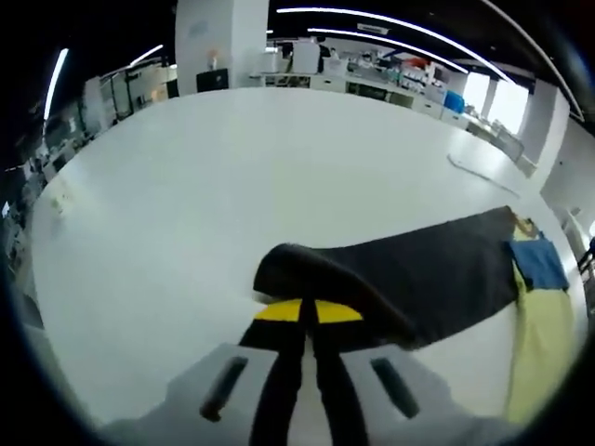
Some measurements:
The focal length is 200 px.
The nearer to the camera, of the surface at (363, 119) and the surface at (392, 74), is the surface at (363, 119).
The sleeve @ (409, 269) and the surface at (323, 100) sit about 66.6 cm from each other.
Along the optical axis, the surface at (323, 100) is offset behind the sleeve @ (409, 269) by 46.4 cm.
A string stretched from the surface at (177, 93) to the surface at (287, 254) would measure 308.6 cm.
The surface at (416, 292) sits 14.1 cm from the camera.
